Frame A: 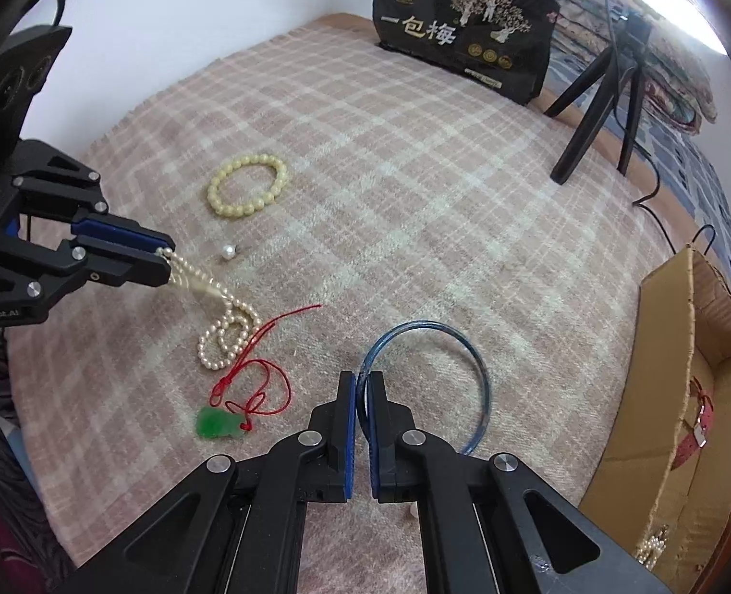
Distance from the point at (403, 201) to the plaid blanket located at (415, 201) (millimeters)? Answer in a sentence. Between the plaid blanket located at (415, 201) and the point at (403, 201), the distance is 8 millimeters.
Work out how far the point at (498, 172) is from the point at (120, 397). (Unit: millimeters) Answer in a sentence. The 3D distance between the point at (498, 172) and the point at (120, 397) comes to 309 millimeters.
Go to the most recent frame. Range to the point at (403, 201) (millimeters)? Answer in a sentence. The z-distance from the camera to the point at (403, 201) is 183 millimeters.
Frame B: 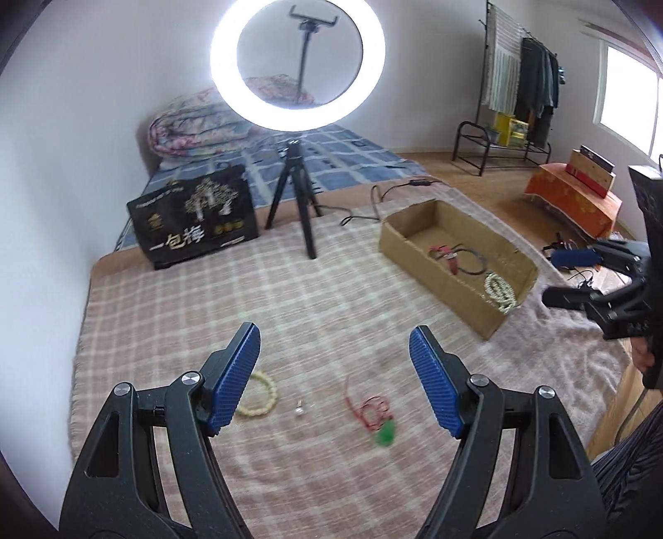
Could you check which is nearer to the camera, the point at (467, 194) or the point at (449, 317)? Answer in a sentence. In the depth comparison of the point at (467, 194) and the point at (449, 317), the closer one is the point at (449, 317).
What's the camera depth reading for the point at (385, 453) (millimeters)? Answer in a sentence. Seen from the camera, the point at (385, 453) lies at a depth of 210 millimeters.
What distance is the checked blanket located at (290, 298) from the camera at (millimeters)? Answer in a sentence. The camera sees the checked blanket located at (290, 298) at a depth of 374 millimeters.
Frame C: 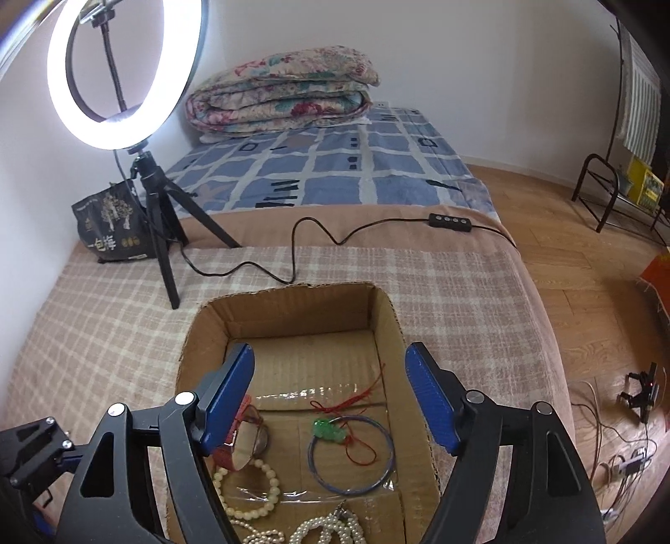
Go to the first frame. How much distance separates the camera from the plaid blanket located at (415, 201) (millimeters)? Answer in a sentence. From where the picture was taken, the plaid blanket located at (415, 201) is about 183 millimeters away.
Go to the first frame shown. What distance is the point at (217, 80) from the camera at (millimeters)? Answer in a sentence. The distance from the camera to the point at (217, 80) is 272 millimeters.
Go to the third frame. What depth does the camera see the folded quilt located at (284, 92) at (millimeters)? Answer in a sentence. The folded quilt located at (284, 92) has a depth from the camera of 738 millimeters.
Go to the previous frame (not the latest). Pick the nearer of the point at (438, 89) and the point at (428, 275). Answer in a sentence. The nearer to the camera, of the point at (438, 89) and the point at (428, 275), is the point at (428, 275).
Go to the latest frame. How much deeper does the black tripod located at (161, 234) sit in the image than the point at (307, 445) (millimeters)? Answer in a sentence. The black tripod located at (161, 234) is more remote from the camera than the point at (307, 445) by 89 millimeters.
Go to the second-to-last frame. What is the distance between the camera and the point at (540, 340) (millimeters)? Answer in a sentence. Measured from the camera, the point at (540, 340) is 293 millimeters away.
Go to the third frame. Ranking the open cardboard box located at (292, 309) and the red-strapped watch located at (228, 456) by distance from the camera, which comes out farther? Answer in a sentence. Of the open cardboard box located at (292, 309) and the red-strapped watch located at (228, 456), the more remote from the camera is the open cardboard box.
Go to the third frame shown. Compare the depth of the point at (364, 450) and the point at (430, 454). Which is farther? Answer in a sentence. Seen from the camera, of the point at (364, 450) and the point at (430, 454) the further one is the point at (364, 450).
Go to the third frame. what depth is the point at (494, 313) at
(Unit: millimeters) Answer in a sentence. Seen from the camera, the point at (494, 313) lies at a depth of 246 millimeters.
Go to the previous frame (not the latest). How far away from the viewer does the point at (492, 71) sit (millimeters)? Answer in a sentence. The point at (492, 71) appears at a camera distance of 1213 millimeters.
